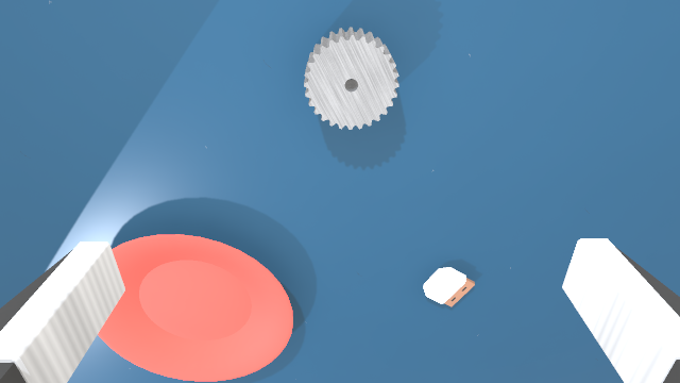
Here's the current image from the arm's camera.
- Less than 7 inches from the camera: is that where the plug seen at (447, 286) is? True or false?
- False
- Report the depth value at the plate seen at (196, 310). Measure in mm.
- The camera is 324 millimetres from the plate seen at (196, 310).
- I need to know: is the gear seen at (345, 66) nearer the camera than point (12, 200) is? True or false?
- True
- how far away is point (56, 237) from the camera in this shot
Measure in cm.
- It's roughly 29.3 centimetres from the lens.
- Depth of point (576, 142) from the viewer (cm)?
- I'd estimate 26.1 centimetres.
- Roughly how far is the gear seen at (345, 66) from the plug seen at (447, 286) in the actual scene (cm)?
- They're about 18.1 centimetres apart.
